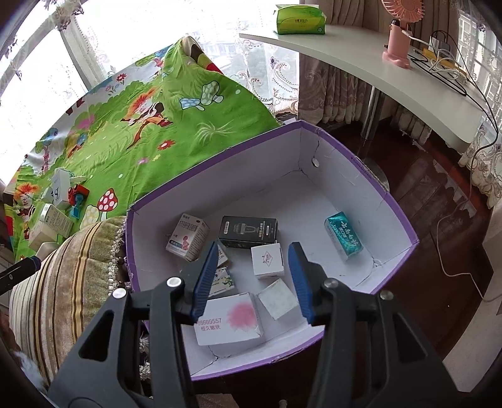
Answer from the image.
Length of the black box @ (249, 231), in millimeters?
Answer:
83 mm
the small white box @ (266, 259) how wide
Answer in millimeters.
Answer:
39 mm
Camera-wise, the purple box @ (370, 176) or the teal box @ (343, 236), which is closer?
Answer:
the purple box
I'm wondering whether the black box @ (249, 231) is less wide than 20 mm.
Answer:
no
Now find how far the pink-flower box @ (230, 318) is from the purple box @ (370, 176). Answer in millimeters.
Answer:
251 mm
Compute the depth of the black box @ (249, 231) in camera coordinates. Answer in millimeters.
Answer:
272 mm
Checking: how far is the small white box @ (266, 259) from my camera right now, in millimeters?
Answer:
244 mm
